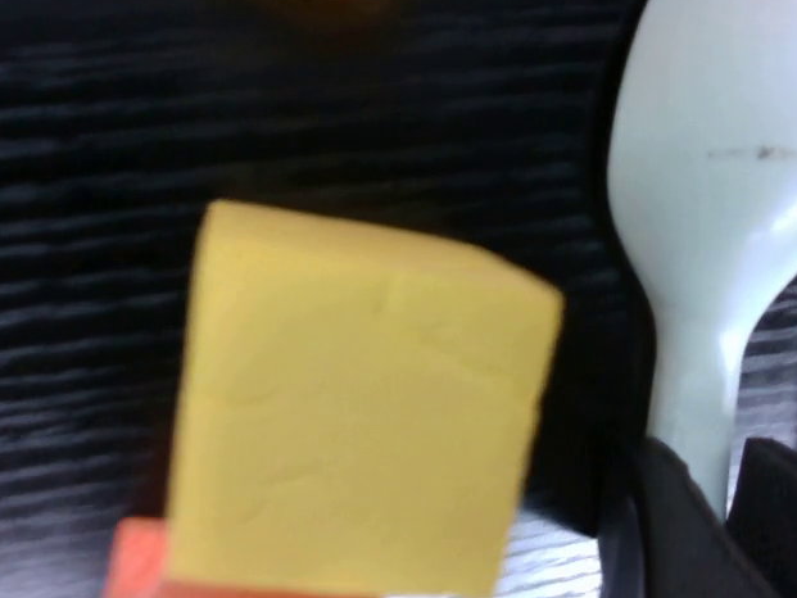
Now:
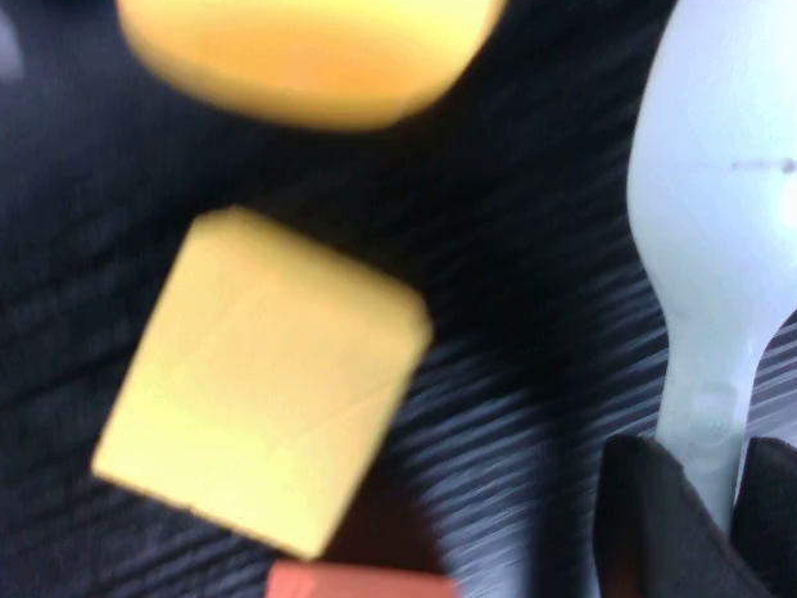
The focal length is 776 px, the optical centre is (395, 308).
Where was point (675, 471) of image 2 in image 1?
on the gripper
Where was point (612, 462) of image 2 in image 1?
on the gripper
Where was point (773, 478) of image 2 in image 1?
on the gripper
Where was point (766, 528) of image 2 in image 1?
on the gripper
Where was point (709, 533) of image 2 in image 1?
on the gripper
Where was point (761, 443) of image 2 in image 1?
on the gripper
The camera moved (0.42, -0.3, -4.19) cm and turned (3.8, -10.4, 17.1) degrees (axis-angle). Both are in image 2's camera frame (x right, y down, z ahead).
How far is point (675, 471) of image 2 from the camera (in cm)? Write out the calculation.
Match in image 1: it moves with the camera, so can't triangulate
Depth by eye ≈ 9.9 cm
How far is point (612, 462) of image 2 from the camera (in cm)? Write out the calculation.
Match in image 1: it moves with the camera, so can't triangulate
Depth by eye ≈ 10.7 cm
